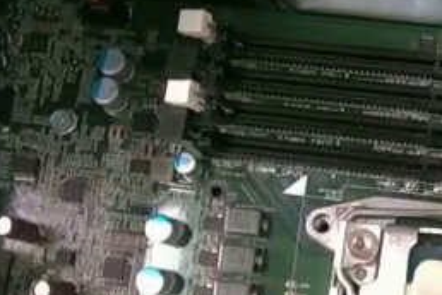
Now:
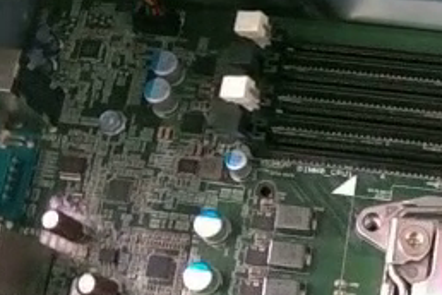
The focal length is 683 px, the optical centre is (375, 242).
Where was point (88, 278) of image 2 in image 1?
[43, 285]
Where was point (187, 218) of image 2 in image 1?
[140, 220]
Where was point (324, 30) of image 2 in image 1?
[274, 22]
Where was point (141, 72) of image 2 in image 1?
[90, 69]
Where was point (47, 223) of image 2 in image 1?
[0, 230]
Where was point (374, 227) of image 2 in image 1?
[324, 228]
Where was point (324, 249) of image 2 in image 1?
[275, 250]
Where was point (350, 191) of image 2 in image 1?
[301, 191]
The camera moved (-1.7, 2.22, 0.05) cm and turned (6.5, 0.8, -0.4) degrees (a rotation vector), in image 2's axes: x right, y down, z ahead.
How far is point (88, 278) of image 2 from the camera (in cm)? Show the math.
Match in image 1: (43, 285)
Lens distortion: small
Without the rotation = (43, 285) rotated by (-6.5, -0.8, 0.4) degrees = (26, 362)
Disparity in y = 362 - 278 = 84 px
Pixels from centre = 362 - 242 = 120 px
Depth = (focal length * move down - pixels from centre * move ahead) / disparity = (683 * 2.22 - 120 * 0.05) / 84 = (1516.26 - 6) / 84 = 1510.26 / 84 = 18.0 cm
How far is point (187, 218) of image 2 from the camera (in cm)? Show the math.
Match in image 1: (140, 220)
Lens distortion: small
Without the rotation = (140, 220) rotated by (-6.5, -0.8, 0.4) degrees = (129, 296)
Disparity in y = 296 - 218 = 78 px
Pixels from centre = 296 - 242 = 54 px
Depth = (focal length * move down - pixels from centre * move ahead) / disparity = (683 * 2.22 - 54 * 0.05) / 78 = (1516.26 - 2.7) / 78 = 1513.56 / 78 = 19.4 cm
